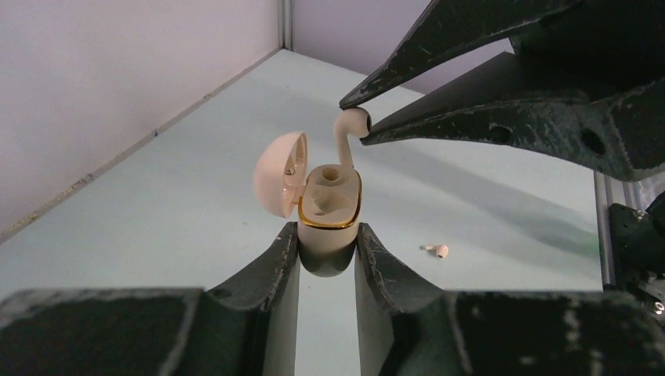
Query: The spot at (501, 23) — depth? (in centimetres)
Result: 8.7 centimetres
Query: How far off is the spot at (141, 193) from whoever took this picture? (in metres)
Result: 0.484 metres
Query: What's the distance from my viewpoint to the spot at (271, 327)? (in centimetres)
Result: 6.4 centimetres
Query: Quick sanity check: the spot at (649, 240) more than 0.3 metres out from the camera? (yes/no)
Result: Yes
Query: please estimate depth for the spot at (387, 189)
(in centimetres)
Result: 53.2 centimetres
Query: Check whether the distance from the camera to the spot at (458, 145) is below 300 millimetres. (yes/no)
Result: No
